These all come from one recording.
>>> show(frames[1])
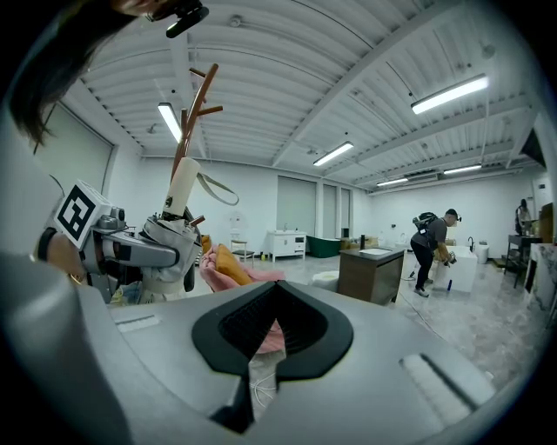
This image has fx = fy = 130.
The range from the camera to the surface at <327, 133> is seven feet.
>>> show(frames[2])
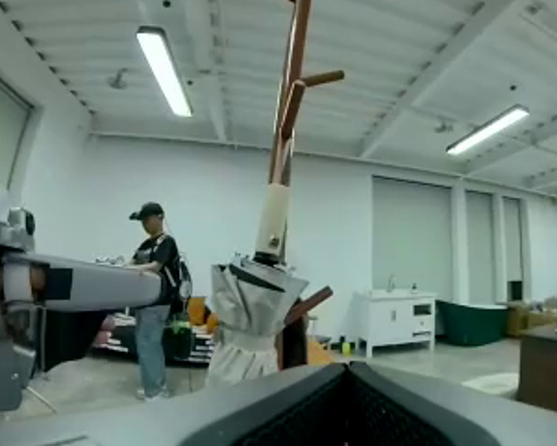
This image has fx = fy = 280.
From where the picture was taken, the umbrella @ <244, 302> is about one foot away.
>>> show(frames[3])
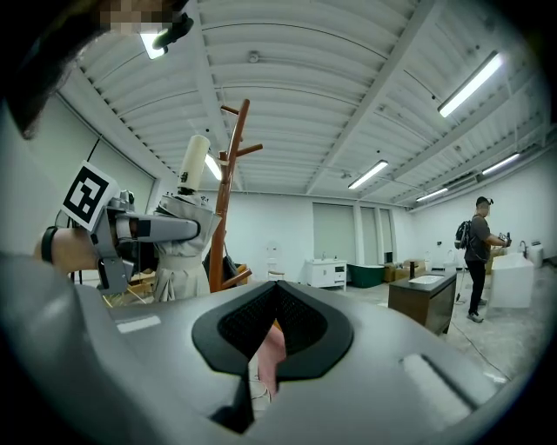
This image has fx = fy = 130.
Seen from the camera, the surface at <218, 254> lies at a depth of one foot.
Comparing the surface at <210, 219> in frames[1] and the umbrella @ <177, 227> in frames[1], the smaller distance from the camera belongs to the umbrella @ <177, 227> in frames[1].
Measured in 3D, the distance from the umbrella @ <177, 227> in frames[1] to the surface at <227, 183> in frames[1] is eleven feet.
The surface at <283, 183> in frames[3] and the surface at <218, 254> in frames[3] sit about eleven feet from each other.
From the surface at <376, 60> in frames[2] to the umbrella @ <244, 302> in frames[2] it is eight feet.
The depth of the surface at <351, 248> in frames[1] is twelve feet.
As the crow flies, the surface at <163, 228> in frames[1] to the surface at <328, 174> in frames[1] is fourteen feet.
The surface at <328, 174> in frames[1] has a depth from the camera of thirteen feet.
